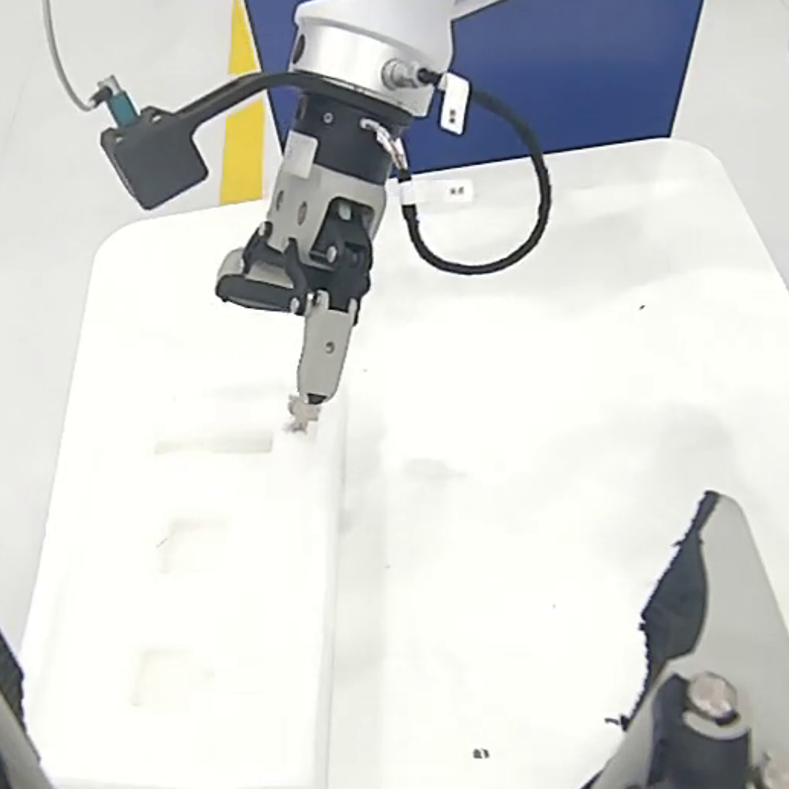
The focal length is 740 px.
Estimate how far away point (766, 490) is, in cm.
48.6
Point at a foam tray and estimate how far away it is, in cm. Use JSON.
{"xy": [191, 615], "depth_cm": 47.7}
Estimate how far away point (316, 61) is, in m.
0.341
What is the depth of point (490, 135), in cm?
73.5
